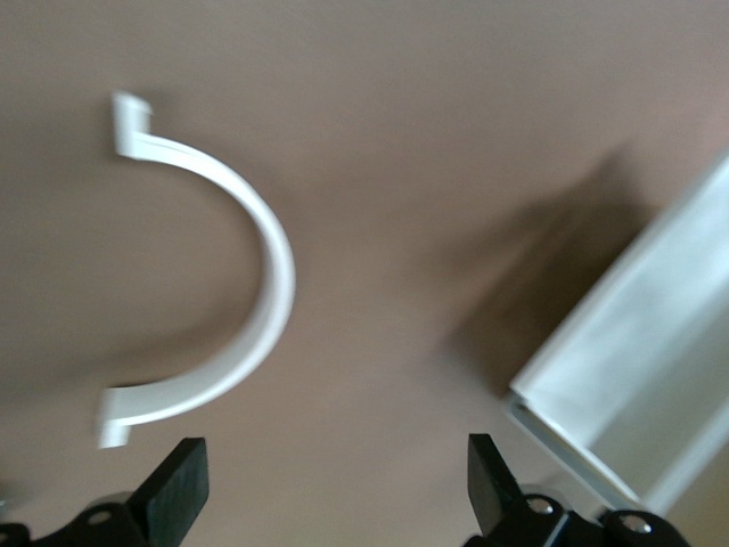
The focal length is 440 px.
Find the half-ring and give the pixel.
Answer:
(267, 275)

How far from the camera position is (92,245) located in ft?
0.733

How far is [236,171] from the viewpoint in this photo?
24.1 cm

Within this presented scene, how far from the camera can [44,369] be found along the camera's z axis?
9.40 inches

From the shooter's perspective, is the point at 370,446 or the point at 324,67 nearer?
the point at 324,67

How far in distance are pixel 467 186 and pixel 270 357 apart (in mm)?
186

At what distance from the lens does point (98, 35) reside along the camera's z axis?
0.189 m

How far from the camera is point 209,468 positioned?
32.3 cm

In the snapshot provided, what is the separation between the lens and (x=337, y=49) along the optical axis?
23.7 centimetres

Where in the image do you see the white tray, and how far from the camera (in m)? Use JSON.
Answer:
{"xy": [637, 376], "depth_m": 0.432}

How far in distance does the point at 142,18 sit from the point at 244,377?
214 millimetres

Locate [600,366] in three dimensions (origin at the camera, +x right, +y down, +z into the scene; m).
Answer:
(0.236, 0.089, 0.444)

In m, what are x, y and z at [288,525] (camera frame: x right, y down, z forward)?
(-0.072, 0.223, 0.396)

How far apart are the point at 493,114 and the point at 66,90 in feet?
0.812

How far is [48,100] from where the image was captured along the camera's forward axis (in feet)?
0.626

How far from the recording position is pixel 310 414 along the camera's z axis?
0.347 meters

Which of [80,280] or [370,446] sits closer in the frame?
[80,280]

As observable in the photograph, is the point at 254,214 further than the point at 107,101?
Yes

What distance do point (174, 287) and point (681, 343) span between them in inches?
17.56
